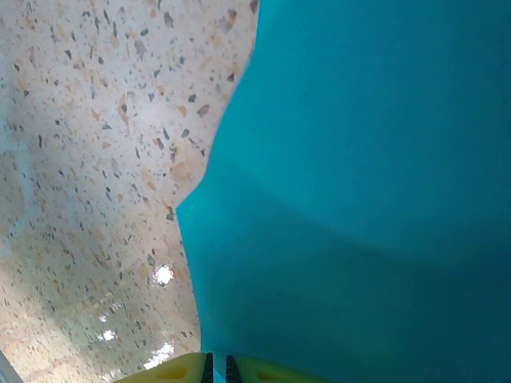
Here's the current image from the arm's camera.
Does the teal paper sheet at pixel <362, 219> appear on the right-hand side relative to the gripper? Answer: Yes
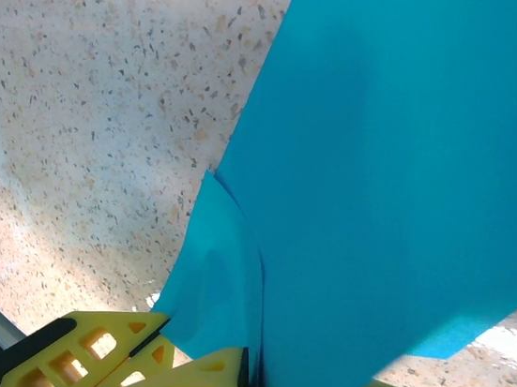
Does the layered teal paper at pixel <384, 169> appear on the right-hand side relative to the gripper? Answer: Yes
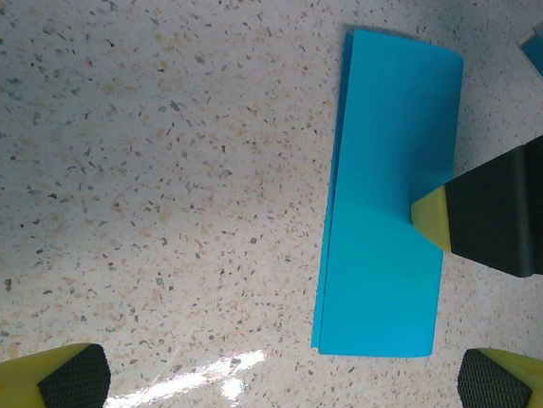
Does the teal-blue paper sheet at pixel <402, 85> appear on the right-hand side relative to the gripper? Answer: Yes
